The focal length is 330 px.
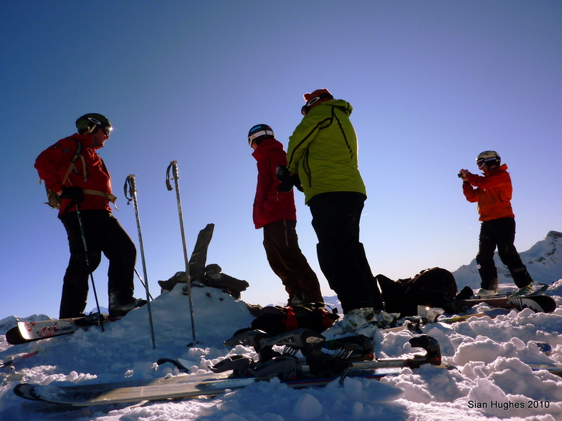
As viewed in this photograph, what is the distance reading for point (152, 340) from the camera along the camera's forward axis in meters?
3.25

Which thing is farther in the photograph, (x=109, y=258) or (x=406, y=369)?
(x=109, y=258)

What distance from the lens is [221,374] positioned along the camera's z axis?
5.89 feet

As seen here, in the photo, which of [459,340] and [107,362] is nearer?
[459,340]

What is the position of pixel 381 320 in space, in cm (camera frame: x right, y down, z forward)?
(90, 99, 291)

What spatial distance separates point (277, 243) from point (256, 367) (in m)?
2.96

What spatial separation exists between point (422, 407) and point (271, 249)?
3652 mm

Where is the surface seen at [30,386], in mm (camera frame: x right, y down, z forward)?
(-1136, 798, 1476)

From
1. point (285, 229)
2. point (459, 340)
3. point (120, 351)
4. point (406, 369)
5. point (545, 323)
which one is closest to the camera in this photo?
point (406, 369)

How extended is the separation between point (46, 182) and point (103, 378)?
9.04 ft

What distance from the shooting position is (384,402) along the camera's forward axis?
122 centimetres

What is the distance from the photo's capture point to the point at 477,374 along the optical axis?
4.71ft

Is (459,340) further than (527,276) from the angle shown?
No

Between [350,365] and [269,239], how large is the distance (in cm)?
314

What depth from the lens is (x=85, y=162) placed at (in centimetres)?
405

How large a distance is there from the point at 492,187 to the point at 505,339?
13.6 feet

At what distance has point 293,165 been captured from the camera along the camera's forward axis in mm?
3326

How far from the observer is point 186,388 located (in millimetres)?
1549

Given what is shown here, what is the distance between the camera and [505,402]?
116 cm

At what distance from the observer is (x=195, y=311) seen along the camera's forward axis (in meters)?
4.32

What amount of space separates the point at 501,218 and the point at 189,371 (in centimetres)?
558

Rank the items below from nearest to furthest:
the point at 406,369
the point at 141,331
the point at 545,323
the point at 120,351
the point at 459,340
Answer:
the point at 406,369, the point at 459,340, the point at 545,323, the point at 120,351, the point at 141,331

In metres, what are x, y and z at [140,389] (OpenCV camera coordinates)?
(-0.68, 0.87, 1.58)
